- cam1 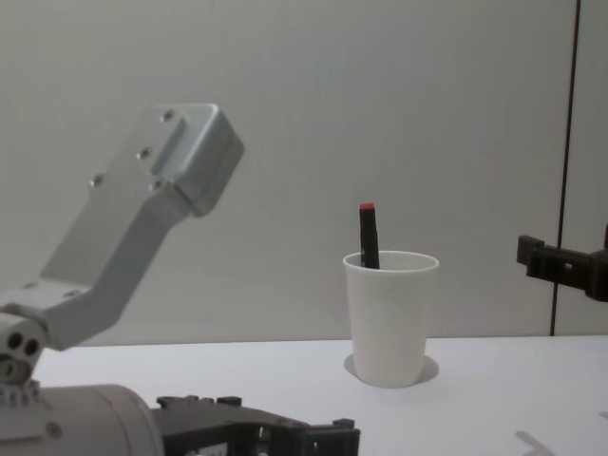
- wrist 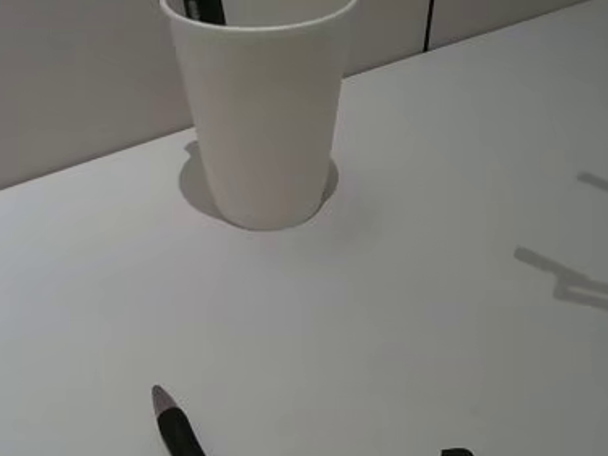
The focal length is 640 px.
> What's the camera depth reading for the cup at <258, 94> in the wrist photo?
Close to 0.280 m.
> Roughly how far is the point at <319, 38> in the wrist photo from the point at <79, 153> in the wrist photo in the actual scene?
Somewhere around 0.190 m.
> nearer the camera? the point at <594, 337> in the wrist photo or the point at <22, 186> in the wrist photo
The point at <594, 337> in the wrist photo is closest.
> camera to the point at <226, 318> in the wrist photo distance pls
I'd estimate 0.296 m.
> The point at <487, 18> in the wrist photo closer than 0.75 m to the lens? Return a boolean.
True
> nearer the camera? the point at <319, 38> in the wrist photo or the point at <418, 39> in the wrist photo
Pretty sure it's the point at <319, 38> in the wrist photo.
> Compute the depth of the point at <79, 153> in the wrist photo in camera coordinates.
0.390 m or so.
